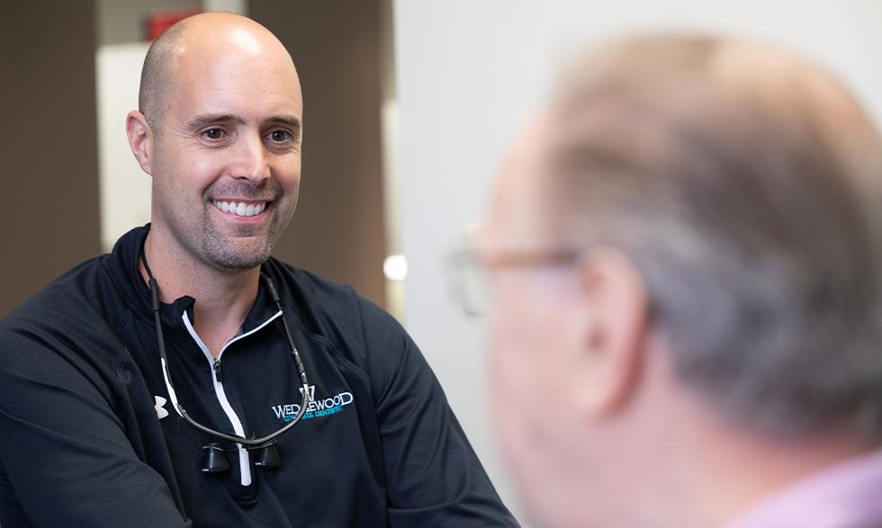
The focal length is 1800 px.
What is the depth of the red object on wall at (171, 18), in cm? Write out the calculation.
Edges: (145, 40), (199, 8)
Actual size ~ 9.7 cm
Size in pixels = sqrt((199 - 145)**2 + (40 - 8)**2) = 63 px
Distance = focal length * actual size / size in pixels = 1800 * 9.7 / 63 = 277.1 cm
